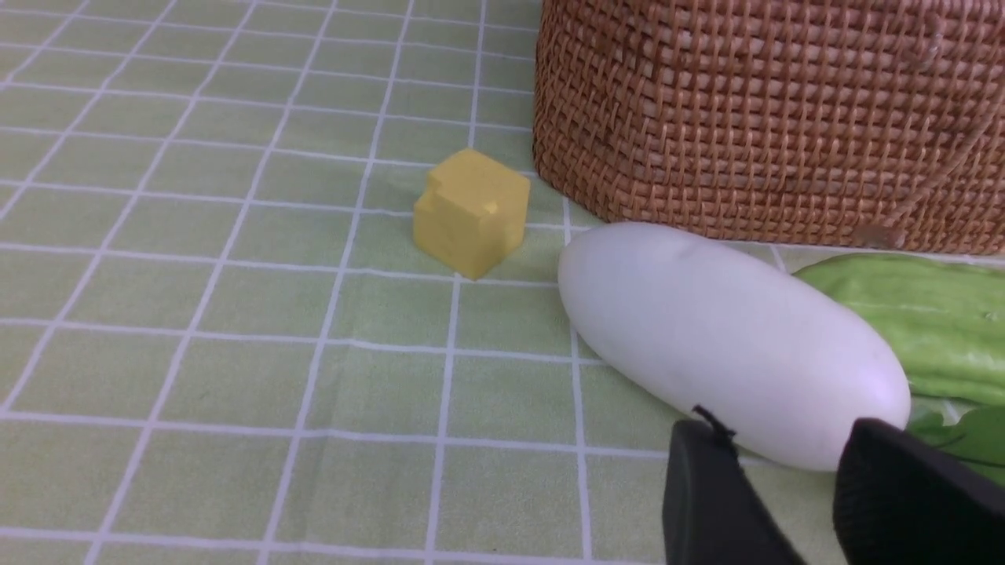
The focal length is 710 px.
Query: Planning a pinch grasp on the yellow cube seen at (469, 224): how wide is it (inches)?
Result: 1.8 in.
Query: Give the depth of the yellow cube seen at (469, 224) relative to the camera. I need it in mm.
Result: 270 mm.
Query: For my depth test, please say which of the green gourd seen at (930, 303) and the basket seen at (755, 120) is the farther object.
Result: The basket.
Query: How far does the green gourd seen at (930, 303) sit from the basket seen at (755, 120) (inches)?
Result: 3.6 in.
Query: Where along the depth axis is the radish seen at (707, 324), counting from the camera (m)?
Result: 0.216 m.
